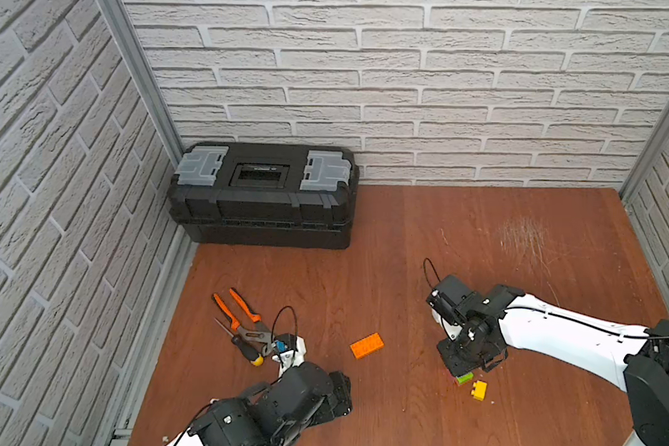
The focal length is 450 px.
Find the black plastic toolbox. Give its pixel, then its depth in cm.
(267, 194), 98.4 cm
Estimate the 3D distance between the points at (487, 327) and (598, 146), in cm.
75.2
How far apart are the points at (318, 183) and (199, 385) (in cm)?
47.9
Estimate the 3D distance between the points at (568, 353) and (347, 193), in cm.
59.8
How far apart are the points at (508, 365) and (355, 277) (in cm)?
38.8
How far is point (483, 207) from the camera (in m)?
1.206
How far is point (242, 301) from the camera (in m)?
0.996
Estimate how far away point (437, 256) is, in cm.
110.5
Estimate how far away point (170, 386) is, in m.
0.899
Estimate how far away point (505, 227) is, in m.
1.161
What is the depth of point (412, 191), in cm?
124.0
